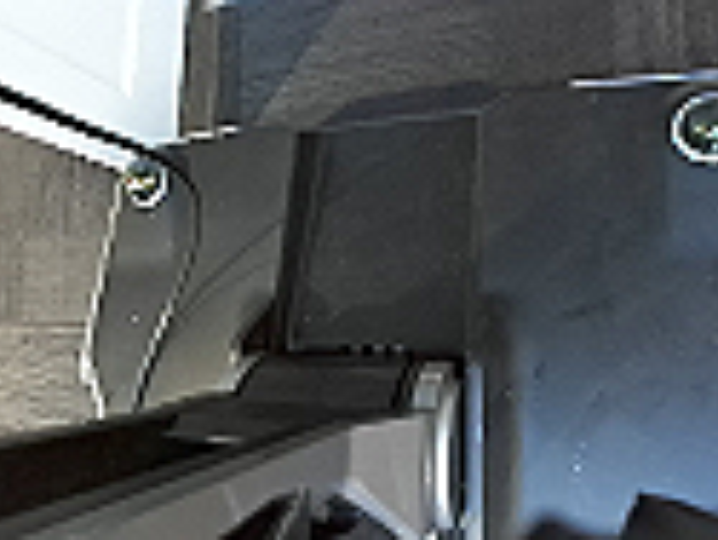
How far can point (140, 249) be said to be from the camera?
55.1cm

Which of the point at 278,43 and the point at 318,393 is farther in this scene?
the point at 278,43

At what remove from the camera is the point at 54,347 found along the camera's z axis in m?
0.93

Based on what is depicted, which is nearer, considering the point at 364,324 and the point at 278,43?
the point at 364,324

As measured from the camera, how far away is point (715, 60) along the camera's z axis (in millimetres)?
599

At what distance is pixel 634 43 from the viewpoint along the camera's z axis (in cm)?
64.0

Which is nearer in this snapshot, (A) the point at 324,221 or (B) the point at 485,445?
(B) the point at 485,445

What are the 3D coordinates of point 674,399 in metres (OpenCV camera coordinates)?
(0.220, 0.090, 0.335)

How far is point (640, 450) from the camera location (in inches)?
13.18

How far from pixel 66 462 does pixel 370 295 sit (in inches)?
11.29

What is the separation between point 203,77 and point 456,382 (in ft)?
2.58

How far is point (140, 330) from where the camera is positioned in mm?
525

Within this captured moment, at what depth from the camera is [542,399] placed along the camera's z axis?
1.198 ft

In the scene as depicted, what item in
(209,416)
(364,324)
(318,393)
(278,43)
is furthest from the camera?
(278,43)

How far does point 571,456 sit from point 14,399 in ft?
3.25

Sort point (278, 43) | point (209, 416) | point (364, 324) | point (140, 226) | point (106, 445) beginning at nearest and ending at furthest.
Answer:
point (106, 445), point (209, 416), point (364, 324), point (140, 226), point (278, 43)

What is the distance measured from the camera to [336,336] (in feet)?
1.53

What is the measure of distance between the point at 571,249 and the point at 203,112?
732 mm

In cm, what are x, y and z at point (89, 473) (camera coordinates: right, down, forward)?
(-12.0, 9.1, 22.9)

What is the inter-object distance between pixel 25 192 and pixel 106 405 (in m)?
0.68

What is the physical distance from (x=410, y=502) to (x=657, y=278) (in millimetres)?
240

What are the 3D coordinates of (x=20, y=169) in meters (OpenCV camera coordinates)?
(-0.654, -0.194, 1.006)

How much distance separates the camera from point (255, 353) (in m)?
0.43
